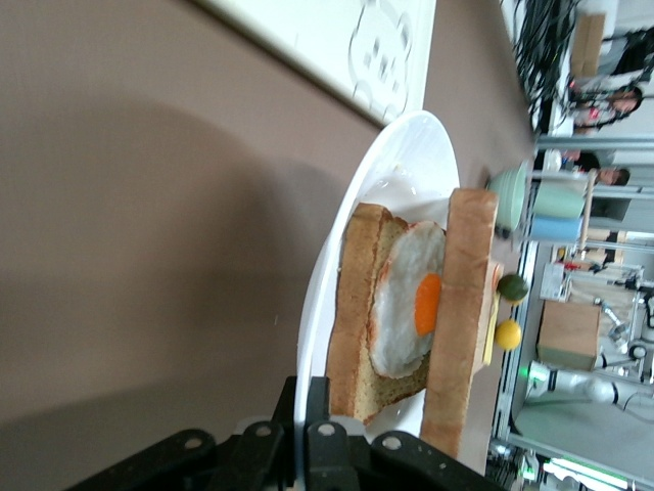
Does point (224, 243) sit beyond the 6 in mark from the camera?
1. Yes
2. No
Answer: 1. Yes
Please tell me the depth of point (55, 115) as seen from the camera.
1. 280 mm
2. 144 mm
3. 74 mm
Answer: 2. 144 mm
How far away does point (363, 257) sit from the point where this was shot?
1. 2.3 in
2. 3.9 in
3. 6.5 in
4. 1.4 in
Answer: 3. 6.5 in
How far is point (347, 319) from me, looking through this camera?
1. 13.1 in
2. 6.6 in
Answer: 2. 6.6 in
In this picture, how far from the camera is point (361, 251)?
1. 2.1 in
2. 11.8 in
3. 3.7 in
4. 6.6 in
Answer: 4. 6.6 in
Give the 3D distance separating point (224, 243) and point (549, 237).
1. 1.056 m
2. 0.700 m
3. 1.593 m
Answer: 1. 1.056 m
